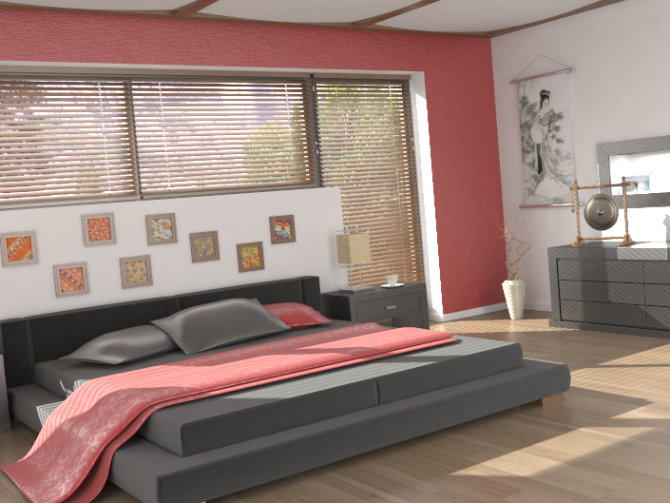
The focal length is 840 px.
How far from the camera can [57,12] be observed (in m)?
5.34

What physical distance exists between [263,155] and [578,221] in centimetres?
242

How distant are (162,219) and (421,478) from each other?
2964 millimetres

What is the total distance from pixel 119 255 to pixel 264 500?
8.74 ft

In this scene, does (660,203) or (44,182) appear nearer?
(44,182)

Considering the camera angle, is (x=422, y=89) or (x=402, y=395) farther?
(x=422, y=89)

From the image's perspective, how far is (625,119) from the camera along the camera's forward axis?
629 centimetres

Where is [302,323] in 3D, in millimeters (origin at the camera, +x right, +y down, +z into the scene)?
(-200, 452, 5297)

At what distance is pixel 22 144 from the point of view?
5404 mm

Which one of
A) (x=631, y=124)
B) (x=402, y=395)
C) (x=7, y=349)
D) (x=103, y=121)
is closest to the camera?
(x=402, y=395)

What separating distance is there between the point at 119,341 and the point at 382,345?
58.6 inches

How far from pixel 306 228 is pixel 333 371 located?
2.39 meters

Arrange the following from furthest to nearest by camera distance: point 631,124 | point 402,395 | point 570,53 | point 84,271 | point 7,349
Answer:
1. point 570,53
2. point 631,124
3. point 84,271
4. point 7,349
5. point 402,395

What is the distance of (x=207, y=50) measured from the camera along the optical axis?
5.89 metres

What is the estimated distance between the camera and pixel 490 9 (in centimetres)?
577

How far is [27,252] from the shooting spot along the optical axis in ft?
16.9

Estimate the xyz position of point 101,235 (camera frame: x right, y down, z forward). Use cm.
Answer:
(-147, -10, 539)

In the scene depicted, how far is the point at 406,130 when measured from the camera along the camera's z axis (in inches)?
281

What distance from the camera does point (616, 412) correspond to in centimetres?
393

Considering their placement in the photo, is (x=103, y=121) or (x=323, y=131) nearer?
(x=103, y=121)

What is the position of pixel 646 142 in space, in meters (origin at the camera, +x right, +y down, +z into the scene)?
(2.31, -0.81, 6.13)

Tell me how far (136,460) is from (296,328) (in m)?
2.16

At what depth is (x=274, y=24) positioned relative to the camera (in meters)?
5.92
